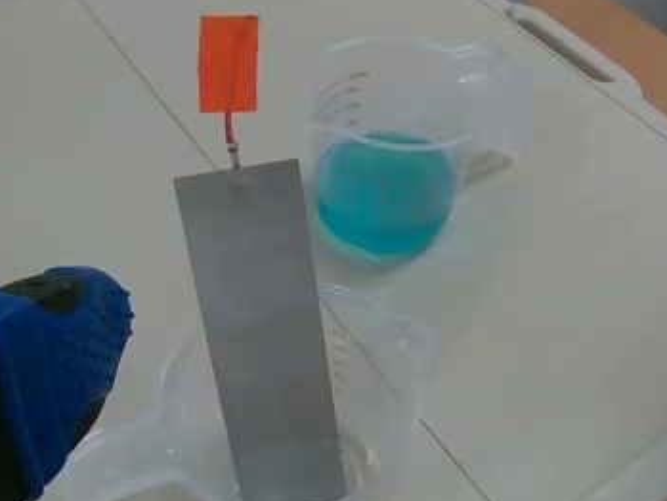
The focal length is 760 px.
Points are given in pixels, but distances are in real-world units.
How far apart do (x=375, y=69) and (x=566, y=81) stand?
6.81 inches

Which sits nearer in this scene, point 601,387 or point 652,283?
point 601,387

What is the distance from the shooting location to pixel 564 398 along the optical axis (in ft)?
1.193

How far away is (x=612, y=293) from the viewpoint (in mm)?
405

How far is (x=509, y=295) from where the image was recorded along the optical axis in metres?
0.403

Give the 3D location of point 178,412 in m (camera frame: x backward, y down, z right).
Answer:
(-0.279, 0.060, -0.057)

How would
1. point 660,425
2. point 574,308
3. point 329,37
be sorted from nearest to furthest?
point 660,425 < point 574,308 < point 329,37

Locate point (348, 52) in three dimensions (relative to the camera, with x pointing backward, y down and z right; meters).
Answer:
(-0.413, -0.107, 0.009)

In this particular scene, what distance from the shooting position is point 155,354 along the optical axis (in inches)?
14.75

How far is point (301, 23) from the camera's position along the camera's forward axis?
1.832 feet

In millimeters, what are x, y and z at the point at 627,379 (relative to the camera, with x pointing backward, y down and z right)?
(-371, 65, 148)

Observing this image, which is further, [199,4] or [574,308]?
[199,4]

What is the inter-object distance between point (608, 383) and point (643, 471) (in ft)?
0.155

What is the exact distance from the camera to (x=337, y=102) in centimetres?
42.6

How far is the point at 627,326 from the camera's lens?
1.286ft

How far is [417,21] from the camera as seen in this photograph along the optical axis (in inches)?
22.20

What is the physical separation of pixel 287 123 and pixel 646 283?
240 millimetres

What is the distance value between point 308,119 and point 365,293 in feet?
0.315

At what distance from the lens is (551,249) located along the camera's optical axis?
42.5 centimetres

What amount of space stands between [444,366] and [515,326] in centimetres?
4.7

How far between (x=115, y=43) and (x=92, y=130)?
93 mm

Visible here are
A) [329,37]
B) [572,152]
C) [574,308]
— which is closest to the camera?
[574,308]

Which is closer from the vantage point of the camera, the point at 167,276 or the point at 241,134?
the point at 167,276
